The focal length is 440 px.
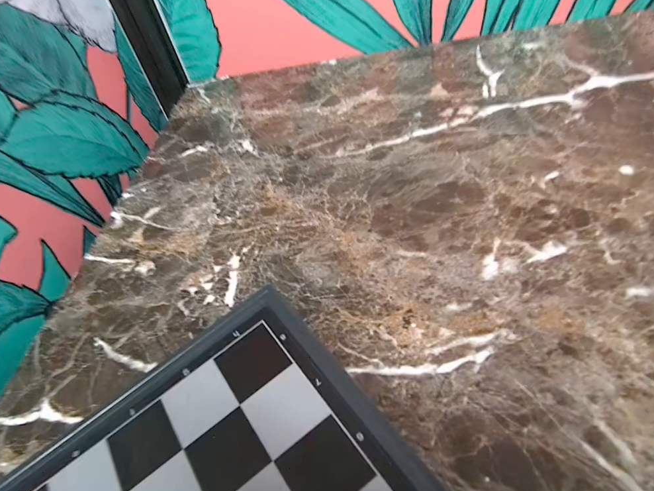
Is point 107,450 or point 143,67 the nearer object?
point 107,450

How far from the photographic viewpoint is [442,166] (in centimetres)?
30.4

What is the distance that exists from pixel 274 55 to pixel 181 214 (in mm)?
222

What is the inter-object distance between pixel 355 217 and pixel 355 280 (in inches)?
1.92

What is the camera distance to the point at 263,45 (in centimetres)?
46.8

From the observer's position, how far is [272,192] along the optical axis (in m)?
0.324

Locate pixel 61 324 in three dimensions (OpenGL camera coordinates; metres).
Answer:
(-0.179, -0.050, -0.282)

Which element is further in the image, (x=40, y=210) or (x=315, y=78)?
(x=315, y=78)

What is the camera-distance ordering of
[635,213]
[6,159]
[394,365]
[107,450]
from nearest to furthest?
[107,450], [394,365], [635,213], [6,159]

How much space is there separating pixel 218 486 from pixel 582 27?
398 millimetres

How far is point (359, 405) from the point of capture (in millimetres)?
168

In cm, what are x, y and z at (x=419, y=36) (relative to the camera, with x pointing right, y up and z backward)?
(8.4, 18.3, -44.2)

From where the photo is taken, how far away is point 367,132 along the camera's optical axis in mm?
347

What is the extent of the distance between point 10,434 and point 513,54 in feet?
1.391

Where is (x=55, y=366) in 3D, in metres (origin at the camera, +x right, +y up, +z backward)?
(-0.170, -0.070, -0.259)

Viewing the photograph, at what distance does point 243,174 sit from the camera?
346mm

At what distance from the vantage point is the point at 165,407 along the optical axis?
18.5 cm

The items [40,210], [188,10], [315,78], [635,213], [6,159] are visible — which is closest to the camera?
[635,213]

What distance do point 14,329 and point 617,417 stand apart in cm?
37.5

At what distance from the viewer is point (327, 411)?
17.0 centimetres

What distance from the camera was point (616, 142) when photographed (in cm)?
28.5

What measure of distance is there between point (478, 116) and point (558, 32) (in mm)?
110
